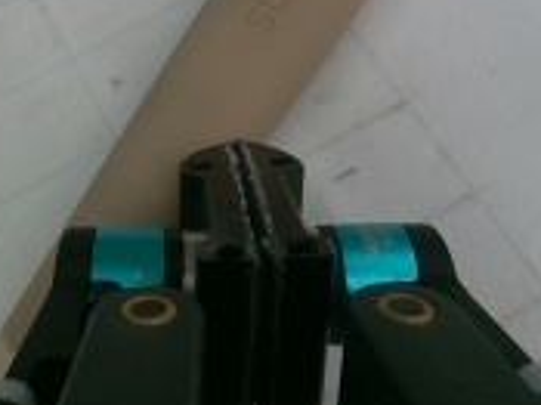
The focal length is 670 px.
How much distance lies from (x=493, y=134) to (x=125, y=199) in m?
0.065

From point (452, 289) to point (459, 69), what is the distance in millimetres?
57

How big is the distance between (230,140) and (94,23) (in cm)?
4.8

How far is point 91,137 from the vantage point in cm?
11.8

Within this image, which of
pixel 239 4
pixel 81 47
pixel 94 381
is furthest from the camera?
pixel 81 47

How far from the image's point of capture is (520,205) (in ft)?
0.386

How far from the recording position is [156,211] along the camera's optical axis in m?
0.095

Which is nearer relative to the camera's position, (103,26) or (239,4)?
(239,4)

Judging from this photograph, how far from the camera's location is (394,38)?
0.127 meters

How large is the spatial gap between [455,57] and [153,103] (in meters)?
0.059

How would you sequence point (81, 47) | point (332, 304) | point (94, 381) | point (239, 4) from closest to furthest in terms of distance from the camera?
1. point (94, 381)
2. point (332, 304)
3. point (239, 4)
4. point (81, 47)

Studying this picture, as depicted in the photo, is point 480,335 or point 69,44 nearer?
point 480,335

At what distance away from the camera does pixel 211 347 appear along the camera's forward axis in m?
0.075

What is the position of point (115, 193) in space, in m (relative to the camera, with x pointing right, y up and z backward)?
(-0.022, 0.001, -0.095)

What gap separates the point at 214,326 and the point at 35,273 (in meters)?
0.042

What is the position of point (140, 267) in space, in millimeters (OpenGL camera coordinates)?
(-16, -8, -79)

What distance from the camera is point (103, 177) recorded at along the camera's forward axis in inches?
3.80

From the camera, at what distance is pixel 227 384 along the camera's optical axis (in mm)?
76

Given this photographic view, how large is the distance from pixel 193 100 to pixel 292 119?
0.029 meters

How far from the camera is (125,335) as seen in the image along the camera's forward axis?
0.064m

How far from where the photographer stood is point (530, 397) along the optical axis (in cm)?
6.1

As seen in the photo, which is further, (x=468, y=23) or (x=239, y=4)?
(x=468, y=23)

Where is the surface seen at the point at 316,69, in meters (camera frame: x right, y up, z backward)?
(0.008, 0.024, -0.122)
